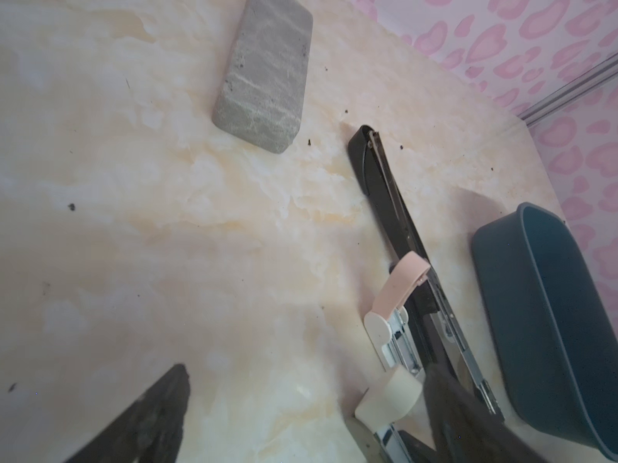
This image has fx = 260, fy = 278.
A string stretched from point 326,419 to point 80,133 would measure 24 centimetres.
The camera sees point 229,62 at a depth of 20 centimetres.
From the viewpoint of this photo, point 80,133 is 16 centimetres away.
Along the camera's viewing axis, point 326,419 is 18 centimetres out.
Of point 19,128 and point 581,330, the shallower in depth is point 19,128.
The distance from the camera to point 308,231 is 22 centimetres.
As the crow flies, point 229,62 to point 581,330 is 51 centimetres.
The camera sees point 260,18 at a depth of 23 centimetres.
